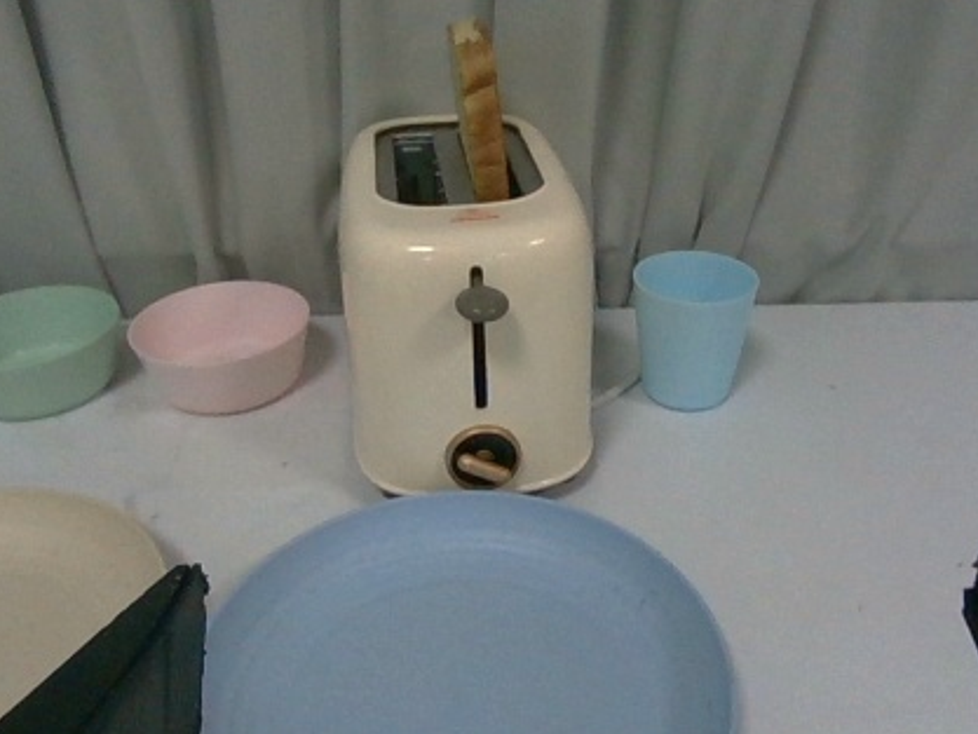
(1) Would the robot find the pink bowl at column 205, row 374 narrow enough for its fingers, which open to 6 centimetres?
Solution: No
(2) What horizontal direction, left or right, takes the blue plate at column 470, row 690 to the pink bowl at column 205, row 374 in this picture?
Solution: left
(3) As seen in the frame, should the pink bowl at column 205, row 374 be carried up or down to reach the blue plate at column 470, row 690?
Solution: down
